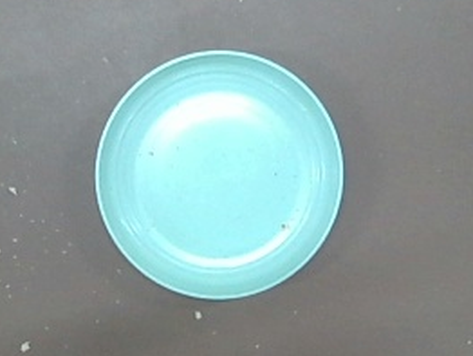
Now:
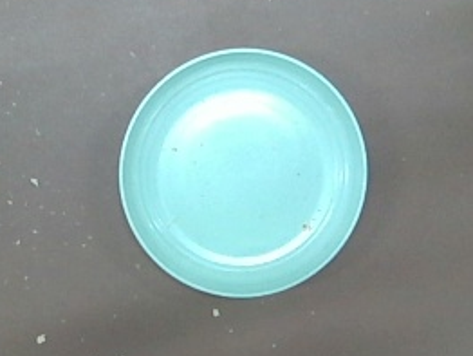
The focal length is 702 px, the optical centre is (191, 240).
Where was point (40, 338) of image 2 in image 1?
[24, 346]
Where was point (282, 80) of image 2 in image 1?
[255, 81]
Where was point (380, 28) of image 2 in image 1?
[351, 25]
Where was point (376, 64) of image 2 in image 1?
[349, 61]
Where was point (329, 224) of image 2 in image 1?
[308, 223]
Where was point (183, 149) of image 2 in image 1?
[159, 153]
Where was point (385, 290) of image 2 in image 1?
[367, 287]
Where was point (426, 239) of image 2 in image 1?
[406, 235]
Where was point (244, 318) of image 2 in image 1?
[227, 320]
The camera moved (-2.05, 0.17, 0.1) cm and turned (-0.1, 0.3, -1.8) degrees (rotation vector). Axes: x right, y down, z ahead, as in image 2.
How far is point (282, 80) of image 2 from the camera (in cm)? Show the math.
Match in image 1: (255, 81)
Lens distortion: small
Without the rotation = (255, 81) rotated by (0.1, -0.3, 1.8) degrees = (256, 82)
Parallax in x = 256 − 282 = -26 px
Pixels from centre = 256 − 191 = 65 px
Depth = (focal length × move right − pixels from centre × move ahead) / parallax = (702 × (-2.05) − 65 × 0.1) / (-26) = (-1439.1 − 6.5) / (-26) = -1445.6 / (-26) = 55.6 cm
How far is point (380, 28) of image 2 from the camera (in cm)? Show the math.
Match in image 1: (351, 25)
Lens distortion: small
Without the rotation = (351, 25) rotated by (0.1, -0.3, 1.8) degrees = (354, 29)
Parallax in x = 354 − 380 = -26 px
Pixels from centre = 354 − 191 = 163 px
Depth = (focal length × move right − pixels from centre × move ahead) / parallax = (702 × (-2.05) − 163 × 0.1) / (-26) = (-1439.1 − 16.3) / (-26) = -1455.4 / (-26) = 56.0 cm
